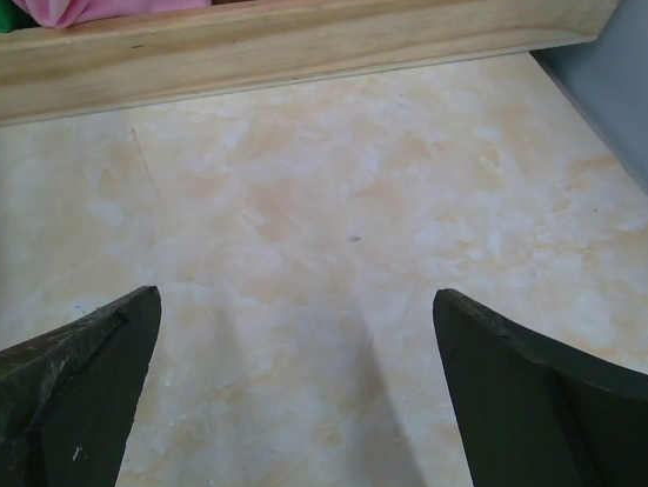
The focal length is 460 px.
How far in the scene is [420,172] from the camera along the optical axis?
0.869 feet

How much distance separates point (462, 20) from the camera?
289mm

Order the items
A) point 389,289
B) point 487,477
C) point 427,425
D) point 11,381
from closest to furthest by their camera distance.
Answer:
point 11,381 → point 487,477 → point 427,425 → point 389,289

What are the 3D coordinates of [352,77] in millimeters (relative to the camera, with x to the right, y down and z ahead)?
(19, -111, 306)

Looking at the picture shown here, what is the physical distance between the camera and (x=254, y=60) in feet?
0.911

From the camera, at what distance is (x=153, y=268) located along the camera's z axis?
8.90 inches

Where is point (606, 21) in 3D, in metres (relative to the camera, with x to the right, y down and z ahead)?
(0.194, -0.152, 0.318)

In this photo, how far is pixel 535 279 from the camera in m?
0.231

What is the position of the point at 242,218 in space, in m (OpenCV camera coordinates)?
(-0.043, -0.013, 0.244)

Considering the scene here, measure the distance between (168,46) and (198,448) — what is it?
210mm

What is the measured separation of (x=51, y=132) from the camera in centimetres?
27.1

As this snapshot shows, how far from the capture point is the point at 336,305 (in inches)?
8.65

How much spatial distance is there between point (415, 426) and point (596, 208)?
6.29 inches

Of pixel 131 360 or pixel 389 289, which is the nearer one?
pixel 131 360

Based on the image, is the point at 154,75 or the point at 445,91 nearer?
the point at 154,75

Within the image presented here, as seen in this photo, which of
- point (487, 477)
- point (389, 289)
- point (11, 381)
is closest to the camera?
point (11, 381)

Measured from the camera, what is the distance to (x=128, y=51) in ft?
0.825

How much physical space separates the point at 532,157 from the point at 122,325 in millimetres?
245

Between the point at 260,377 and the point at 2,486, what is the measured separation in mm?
133

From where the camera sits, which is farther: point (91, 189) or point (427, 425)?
point (91, 189)

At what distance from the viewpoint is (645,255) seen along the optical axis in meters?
0.241

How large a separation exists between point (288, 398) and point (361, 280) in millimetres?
66
